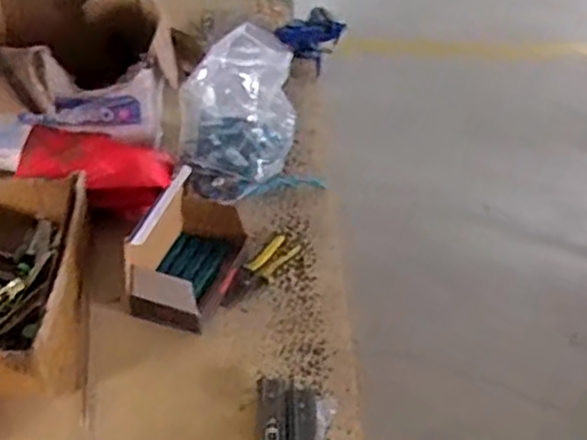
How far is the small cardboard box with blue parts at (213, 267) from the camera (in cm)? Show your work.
Edge pixels: (223, 204), (138, 318)
Real size ≈ 19.8 cm
Size in the image = √((223 − 138)² + (318 − 204)²) = 142 px
Focal length ≈ 710 px
Depth = focal length × real size ÷ size in the image = 710 × 19.8 ÷ 142 = 99.0 cm
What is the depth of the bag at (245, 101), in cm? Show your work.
Edge pixels: (235, 27), (235, 200)
Real size ≈ 26.2 cm
Size in the image = 200 − 27 = 173 px
Depth = focal length × real size ÷ size in the image = 710 × 26.2 ÷ 173 = 107.5 cm
